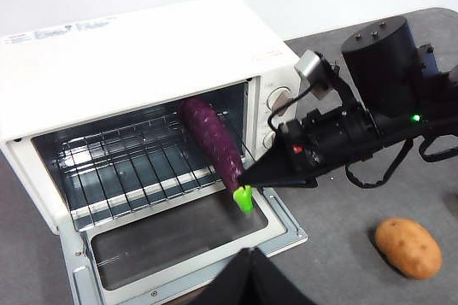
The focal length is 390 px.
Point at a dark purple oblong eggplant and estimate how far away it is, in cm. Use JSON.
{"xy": [213, 139], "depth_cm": 50.8}
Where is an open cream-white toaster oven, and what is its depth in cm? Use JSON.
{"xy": [124, 63], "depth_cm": 47.6}
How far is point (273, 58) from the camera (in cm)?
49.4
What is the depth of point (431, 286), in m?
0.523
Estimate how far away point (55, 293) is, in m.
0.499
